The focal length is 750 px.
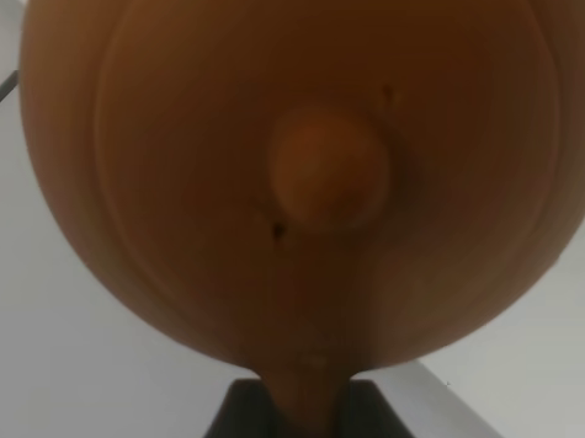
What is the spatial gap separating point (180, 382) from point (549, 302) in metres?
0.178

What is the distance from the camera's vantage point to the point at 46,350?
1.143 ft

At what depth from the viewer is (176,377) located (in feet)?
1.205

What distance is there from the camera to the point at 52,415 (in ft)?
1.142

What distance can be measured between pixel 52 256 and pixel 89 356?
5.0 centimetres

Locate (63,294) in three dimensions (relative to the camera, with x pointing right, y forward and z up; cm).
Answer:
(-10.7, 35.2, -3.5)

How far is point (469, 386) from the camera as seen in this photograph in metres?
0.357

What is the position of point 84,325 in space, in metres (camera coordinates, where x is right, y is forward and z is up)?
(-0.098, 0.354, -0.050)

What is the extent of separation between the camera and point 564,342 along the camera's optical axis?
304mm

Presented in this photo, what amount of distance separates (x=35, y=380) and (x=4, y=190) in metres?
0.089

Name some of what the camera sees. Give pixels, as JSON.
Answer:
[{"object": "brown teapot", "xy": [314, 134]}]

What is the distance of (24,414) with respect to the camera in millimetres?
343

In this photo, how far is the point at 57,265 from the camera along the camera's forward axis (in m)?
0.353

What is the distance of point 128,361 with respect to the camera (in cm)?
36.1

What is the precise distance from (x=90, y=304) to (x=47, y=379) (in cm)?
3.8
